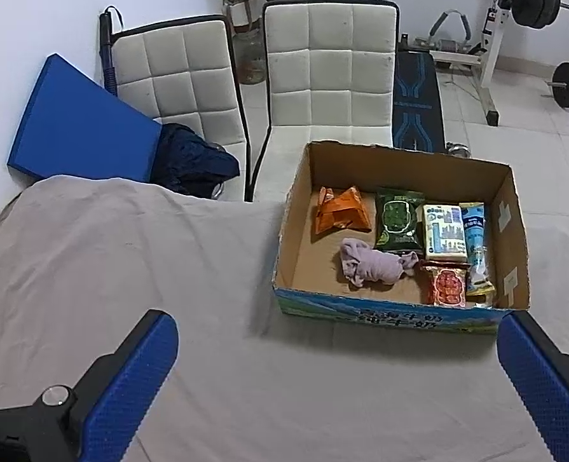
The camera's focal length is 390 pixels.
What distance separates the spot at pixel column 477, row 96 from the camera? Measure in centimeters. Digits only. 175.2
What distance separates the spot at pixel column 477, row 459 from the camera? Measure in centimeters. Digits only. 37.4
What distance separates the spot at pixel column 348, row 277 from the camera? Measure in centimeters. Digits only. 51.7
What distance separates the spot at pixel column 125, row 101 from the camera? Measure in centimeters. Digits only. 96.1
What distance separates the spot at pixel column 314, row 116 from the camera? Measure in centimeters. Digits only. 111.6
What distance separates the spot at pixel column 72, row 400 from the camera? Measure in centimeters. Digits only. 7.6
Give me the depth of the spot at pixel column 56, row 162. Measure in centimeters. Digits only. 70.4
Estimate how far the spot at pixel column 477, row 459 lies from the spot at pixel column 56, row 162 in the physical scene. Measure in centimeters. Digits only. 87.9
